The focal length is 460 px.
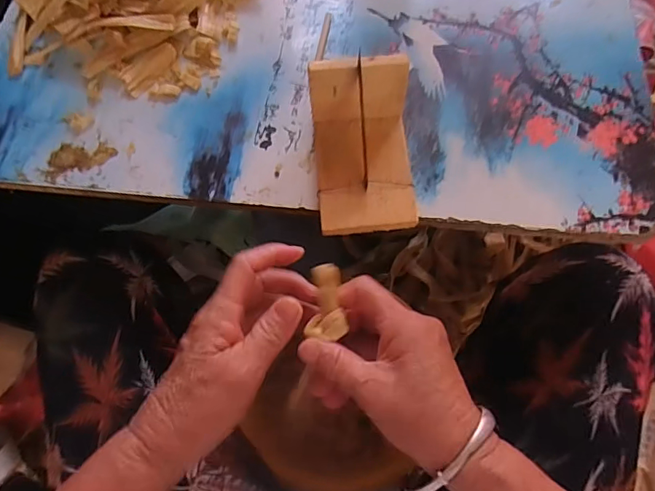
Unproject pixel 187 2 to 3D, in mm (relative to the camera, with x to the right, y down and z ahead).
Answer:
(-128, -223, 419)

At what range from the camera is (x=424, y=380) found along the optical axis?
0.874 ft

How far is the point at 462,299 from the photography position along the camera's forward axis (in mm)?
722

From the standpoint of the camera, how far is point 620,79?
15.71 inches

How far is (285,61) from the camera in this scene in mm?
414

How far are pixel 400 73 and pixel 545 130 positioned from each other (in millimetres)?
142

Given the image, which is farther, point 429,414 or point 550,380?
point 550,380

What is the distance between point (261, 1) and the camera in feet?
1.443

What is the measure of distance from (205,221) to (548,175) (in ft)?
1.527

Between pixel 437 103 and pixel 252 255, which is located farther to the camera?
pixel 437 103

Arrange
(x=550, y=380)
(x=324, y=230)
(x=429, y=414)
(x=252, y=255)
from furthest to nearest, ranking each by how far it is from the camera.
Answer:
(x=550, y=380) > (x=324, y=230) > (x=252, y=255) > (x=429, y=414)

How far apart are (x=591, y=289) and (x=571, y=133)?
0.456 ft

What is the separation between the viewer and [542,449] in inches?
14.36

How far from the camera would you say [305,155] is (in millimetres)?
379

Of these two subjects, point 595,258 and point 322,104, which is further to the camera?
point 595,258

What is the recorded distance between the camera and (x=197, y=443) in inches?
10.32

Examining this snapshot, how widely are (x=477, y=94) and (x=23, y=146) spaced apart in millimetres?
387

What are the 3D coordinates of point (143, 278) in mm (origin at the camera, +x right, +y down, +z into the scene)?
(-170, 31, 430)

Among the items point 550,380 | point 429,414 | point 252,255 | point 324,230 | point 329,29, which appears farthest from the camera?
point 329,29

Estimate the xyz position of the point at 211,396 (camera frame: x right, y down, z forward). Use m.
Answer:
(-0.065, 0.085, 0.263)

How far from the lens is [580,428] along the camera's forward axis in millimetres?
362

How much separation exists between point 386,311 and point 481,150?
17.6 cm

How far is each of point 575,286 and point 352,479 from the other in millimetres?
389
